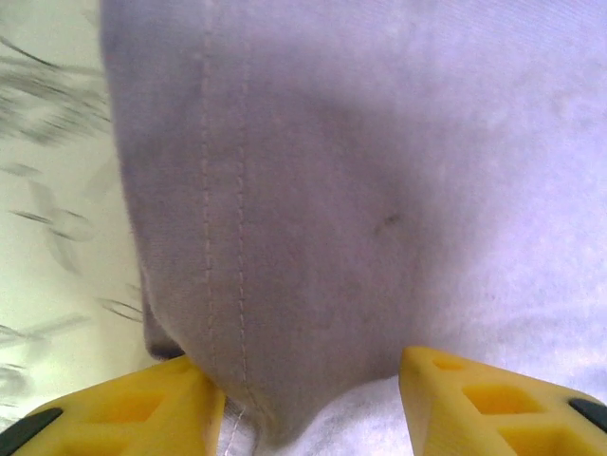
* **the point at column 163, row 63 distance from viewpoint:** 0.079 m
* **the point at column 289, row 138 depth (from camera):** 0.087 m
* **the point at column 469, row 34 observed depth:** 0.090 m
